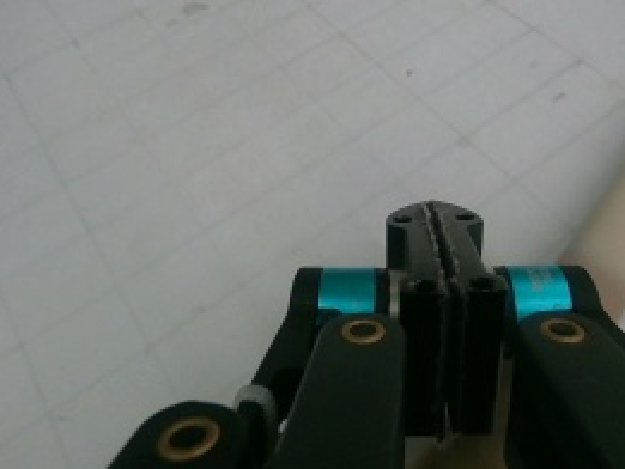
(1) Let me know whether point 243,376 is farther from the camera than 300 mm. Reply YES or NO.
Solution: NO
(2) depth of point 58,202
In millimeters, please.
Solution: 150 mm
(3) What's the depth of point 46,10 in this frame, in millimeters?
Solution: 198 mm
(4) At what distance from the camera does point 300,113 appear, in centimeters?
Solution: 15.3 cm
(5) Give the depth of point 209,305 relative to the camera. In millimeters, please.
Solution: 126 mm
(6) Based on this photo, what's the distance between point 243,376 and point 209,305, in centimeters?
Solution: 2.0 cm
